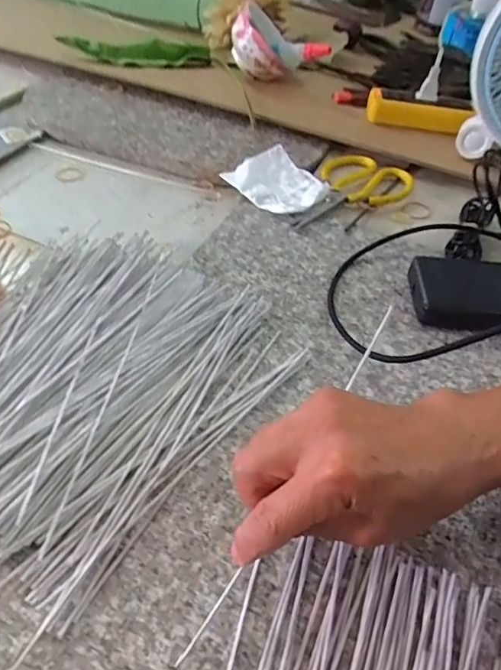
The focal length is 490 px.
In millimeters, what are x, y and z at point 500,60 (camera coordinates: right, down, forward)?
(273, -299, 536)

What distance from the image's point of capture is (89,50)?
76.4 cm

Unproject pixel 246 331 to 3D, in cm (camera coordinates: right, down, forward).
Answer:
(-0.4, -0.3, 41.5)

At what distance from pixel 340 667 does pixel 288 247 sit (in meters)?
0.36

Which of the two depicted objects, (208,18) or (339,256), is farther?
(208,18)

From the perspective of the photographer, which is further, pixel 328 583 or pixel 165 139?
pixel 165 139

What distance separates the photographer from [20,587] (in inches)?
10.83

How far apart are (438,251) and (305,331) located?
0.20 m

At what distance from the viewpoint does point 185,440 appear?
0.34m

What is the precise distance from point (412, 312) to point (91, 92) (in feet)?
1.91

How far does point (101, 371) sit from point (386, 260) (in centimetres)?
30.2

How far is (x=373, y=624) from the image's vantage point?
270mm

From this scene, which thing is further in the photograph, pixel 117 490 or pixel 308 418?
pixel 117 490

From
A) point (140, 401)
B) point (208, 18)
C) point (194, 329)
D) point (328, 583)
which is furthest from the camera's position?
point (208, 18)

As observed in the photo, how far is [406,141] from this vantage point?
712mm

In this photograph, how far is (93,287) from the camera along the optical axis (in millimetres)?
416

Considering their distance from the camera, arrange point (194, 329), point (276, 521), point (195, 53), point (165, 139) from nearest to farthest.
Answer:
point (276, 521)
point (194, 329)
point (165, 139)
point (195, 53)

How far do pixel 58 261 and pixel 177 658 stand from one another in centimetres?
33.2

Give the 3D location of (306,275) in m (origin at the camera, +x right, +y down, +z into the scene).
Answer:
(0.055, -0.057, 0.476)

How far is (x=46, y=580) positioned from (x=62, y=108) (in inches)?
25.03

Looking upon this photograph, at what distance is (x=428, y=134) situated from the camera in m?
0.69

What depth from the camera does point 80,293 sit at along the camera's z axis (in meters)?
0.41

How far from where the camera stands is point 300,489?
0.23 meters
